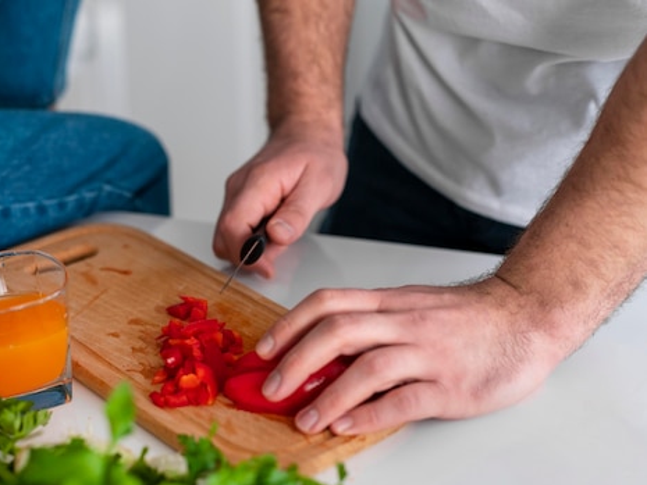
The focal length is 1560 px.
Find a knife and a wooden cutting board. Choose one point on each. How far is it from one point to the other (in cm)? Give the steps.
Knife: at (251, 249), depth ≈ 101.9 cm
Wooden cutting board: at (132, 330), depth ≈ 96.3 cm
Gap across the image ≈ 9.0 cm
Depth gap = 101.9 - 96.3 = 5.6 cm
Total distance = √(gap across the image² + depth gap²) = √(9.0² + 5.6²) = 10.6 cm
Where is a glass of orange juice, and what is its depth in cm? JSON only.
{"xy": [11, 325], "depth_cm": 87.2}
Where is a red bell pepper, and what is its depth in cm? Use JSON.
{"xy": [258, 375], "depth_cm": 87.8}
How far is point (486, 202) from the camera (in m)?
1.189
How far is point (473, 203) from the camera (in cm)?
119.7
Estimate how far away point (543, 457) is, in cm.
84.6
